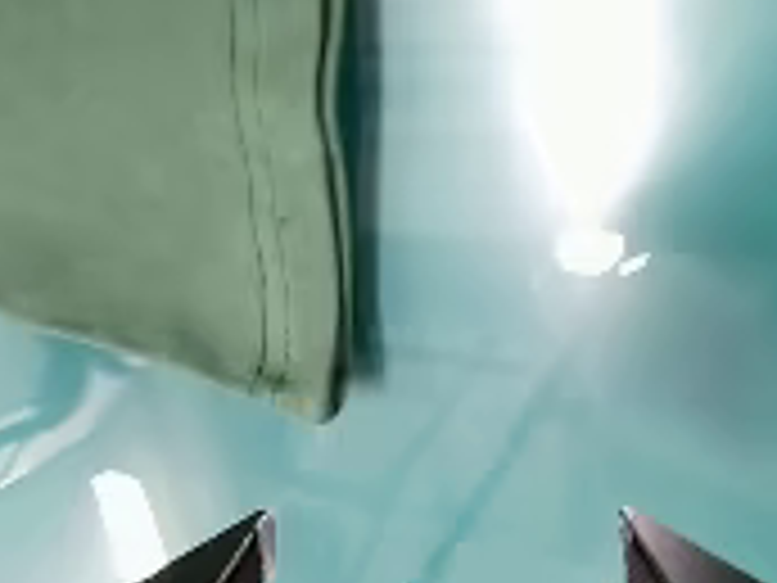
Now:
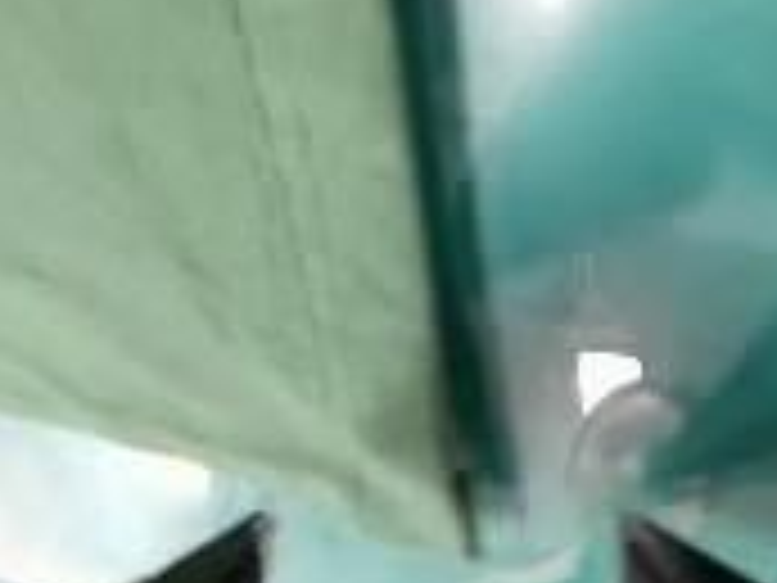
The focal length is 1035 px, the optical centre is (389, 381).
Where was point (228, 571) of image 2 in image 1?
on the gripper
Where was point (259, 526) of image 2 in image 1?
on the gripper
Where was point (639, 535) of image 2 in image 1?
on the gripper
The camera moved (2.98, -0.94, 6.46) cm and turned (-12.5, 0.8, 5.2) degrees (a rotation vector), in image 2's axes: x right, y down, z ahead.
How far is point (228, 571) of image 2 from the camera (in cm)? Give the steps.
Same point in image 1: it moves with the camera, so can't triangulate
Depth ≈ 14.2 cm
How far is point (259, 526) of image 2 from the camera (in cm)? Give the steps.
Same point in image 1: it moves with the camera, so can't triangulate
Depth ≈ 16.2 cm
